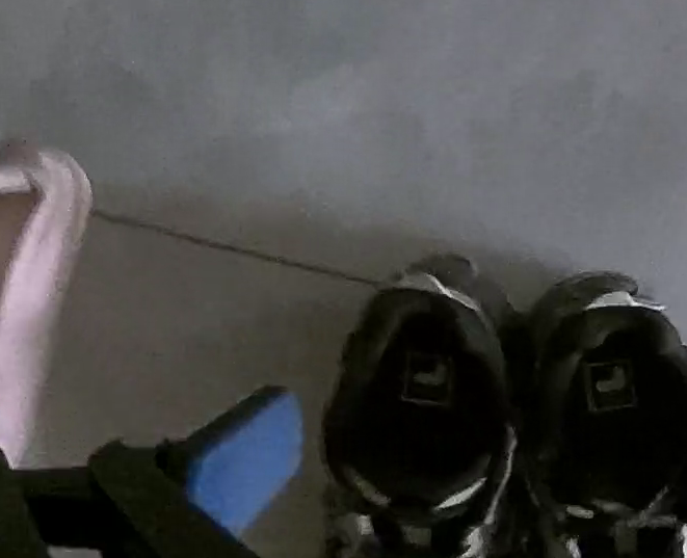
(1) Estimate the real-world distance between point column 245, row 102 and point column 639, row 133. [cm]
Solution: 26.3cm.
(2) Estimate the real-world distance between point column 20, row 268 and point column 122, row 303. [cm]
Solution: 7.7cm.
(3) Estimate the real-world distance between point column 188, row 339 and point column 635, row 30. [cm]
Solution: 35.8cm.
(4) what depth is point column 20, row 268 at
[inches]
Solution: 17.9in.
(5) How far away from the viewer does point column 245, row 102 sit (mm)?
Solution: 523mm.
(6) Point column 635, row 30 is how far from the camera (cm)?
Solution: 48.2cm.
